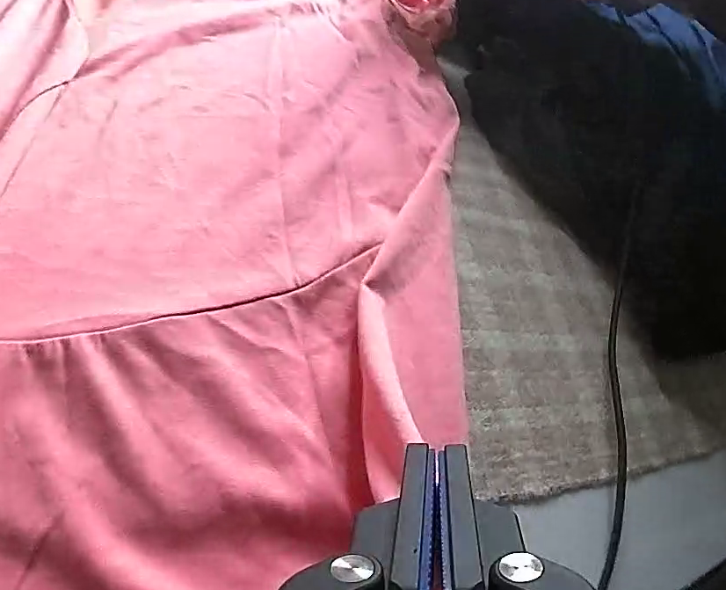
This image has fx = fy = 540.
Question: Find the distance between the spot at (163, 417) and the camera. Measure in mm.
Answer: 171 mm

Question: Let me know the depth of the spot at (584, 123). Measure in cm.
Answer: 34.1 cm

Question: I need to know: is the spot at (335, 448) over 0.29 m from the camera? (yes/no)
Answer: no

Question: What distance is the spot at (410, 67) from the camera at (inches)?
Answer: 14.3 in

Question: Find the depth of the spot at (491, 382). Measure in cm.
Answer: 23.8 cm

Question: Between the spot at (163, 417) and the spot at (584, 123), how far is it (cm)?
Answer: 32.1 cm

